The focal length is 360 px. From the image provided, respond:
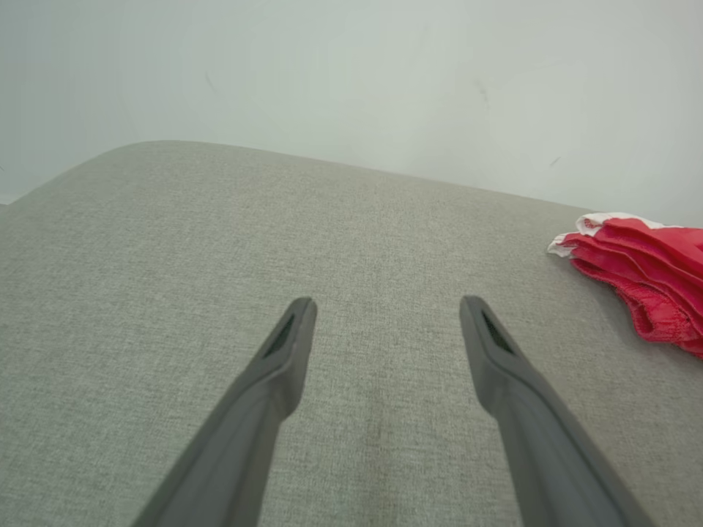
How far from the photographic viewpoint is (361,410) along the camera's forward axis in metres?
0.17

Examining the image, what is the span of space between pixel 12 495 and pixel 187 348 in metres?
0.08

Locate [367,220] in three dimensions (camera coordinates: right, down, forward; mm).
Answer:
(13, -37, 305)

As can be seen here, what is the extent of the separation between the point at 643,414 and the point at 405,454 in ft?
0.45

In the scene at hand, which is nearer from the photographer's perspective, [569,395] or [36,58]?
[569,395]

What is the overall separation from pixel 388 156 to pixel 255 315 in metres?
0.47

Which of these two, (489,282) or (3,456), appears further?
(489,282)

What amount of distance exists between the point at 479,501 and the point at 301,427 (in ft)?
0.27

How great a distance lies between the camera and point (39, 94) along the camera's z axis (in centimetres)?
63.6

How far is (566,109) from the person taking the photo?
1.743 feet

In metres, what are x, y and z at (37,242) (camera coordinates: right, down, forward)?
(-0.217, -0.015, 0.257)

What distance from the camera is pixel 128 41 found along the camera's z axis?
0.56m

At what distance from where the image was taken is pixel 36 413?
16.4cm

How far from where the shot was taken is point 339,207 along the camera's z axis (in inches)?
12.53

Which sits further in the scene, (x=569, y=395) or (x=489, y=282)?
(x=489, y=282)

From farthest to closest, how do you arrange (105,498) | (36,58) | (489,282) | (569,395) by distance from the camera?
(36,58) → (489,282) → (569,395) → (105,498)

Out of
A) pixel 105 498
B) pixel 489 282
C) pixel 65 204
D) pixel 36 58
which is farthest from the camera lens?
pixel 36 58

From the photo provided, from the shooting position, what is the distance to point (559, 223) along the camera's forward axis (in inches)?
13.79

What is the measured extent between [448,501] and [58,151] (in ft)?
2.85

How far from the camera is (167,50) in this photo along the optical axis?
56.2 cm

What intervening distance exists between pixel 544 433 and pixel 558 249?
0.888 feet

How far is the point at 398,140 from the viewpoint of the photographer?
1.951ft

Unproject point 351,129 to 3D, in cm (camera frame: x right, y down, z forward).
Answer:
(-0.1, -22.3, 59.4)
